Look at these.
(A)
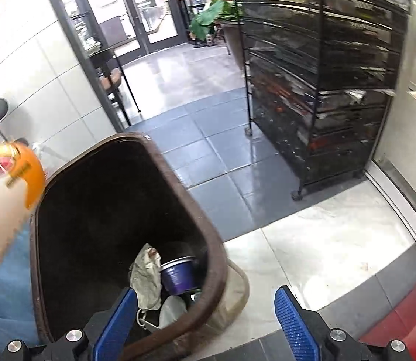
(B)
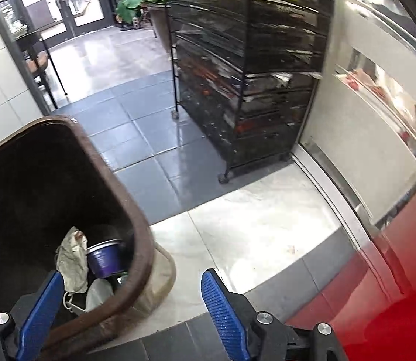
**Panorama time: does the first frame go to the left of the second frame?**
Yes

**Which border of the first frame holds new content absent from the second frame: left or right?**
Left

